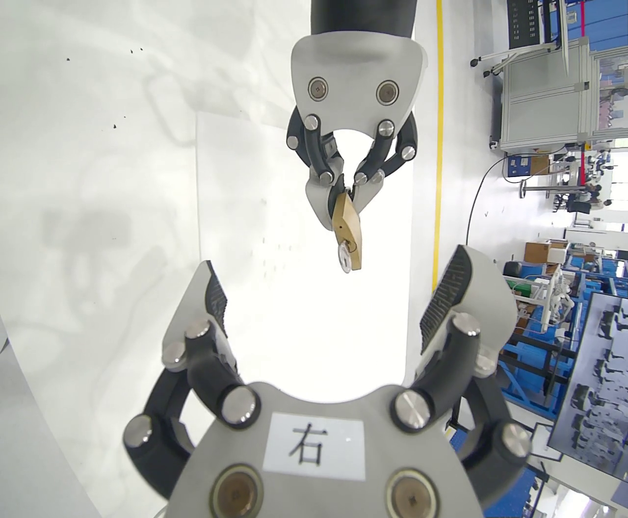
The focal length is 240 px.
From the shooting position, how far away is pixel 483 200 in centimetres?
266.6

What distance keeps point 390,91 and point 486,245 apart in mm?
3510

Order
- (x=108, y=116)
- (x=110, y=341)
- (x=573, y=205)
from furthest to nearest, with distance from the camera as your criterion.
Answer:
(x=573, y=205)
(x=110, y=341)
(x=108, y=116)

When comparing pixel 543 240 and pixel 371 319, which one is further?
pixel 543 240

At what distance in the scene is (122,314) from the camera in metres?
0.23

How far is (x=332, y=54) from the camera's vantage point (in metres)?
0.11

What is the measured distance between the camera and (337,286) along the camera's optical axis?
0.40m

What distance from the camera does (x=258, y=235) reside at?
301 millimetres

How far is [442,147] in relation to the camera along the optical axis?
6.525 ft

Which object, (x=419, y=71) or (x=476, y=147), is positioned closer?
(x=419, y=71)

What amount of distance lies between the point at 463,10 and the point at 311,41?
3145 millimetres

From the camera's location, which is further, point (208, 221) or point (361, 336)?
point (361, 336)

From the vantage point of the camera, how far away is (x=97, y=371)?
22.2 cm

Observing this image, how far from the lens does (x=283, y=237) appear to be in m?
0.32

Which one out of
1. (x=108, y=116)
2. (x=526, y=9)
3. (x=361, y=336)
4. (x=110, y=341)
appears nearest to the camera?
(x=108, y=116)

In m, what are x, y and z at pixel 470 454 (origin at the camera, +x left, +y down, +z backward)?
(-0.043, 0.058, -0.060)

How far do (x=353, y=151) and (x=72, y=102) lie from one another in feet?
1.11

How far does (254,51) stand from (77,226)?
0.27 meters

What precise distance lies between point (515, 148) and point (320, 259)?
3.44 m

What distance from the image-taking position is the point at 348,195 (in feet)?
0.50

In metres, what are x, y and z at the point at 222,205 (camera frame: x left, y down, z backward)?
(0.110, -0.049, -0.271)

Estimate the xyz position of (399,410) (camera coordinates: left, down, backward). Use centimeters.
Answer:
(-2.0, 3.9, -5.4)

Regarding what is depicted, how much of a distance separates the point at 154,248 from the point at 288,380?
0.900ft
